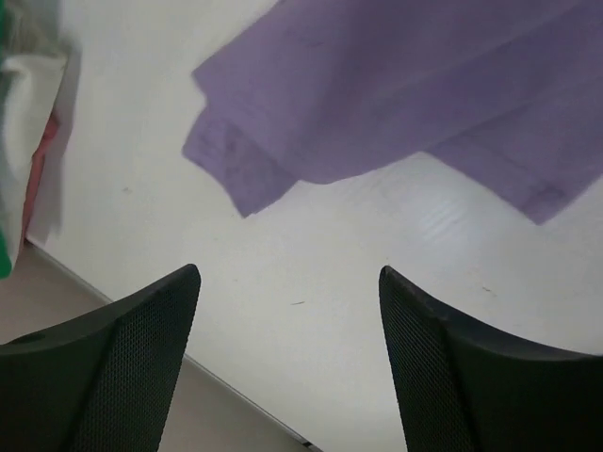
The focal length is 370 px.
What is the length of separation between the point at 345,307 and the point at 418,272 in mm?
71

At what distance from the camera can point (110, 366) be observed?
8.0 cm

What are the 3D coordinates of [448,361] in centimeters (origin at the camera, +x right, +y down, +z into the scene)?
(3.0, 2.7, 7.6)

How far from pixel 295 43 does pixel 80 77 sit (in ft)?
0.522

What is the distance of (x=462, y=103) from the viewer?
0.641ft

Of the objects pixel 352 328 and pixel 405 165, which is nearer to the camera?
pixel 405 165

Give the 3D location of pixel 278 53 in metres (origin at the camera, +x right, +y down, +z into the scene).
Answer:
(-0.013, -0.100, 0.209)

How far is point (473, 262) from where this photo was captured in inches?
9.76

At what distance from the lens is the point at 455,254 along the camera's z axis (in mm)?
248

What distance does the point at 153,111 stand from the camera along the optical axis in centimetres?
25.3

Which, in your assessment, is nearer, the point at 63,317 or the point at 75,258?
the point at 75,258

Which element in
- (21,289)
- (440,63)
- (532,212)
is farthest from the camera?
(21,289)

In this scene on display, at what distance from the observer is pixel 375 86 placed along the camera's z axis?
20.4cm

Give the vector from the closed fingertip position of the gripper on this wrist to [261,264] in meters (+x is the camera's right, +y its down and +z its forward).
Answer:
(-0.027, 0.012, 0.155)

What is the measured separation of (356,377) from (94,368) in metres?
0.315

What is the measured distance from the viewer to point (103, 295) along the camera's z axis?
0.406 metres

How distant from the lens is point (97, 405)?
2.95 inches

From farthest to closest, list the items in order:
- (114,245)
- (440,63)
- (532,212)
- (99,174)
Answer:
(114,245)
(99,174)
(532,212)
(440,63)

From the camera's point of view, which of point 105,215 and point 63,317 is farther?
point 63,317

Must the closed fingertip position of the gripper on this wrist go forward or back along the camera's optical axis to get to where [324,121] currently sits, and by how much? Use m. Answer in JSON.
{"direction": "forward", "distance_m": 0.074}

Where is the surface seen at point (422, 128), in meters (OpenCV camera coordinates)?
(0.069, -0.057, 0.209)

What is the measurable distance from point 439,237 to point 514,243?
1.78 inches

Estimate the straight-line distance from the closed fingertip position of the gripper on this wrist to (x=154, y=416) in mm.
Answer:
68

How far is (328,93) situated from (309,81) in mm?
13

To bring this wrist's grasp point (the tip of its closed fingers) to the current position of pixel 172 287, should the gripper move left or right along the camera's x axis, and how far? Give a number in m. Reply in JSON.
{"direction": "left", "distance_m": 0.035}

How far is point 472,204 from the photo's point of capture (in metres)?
0.226

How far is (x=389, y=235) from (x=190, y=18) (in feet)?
0.599
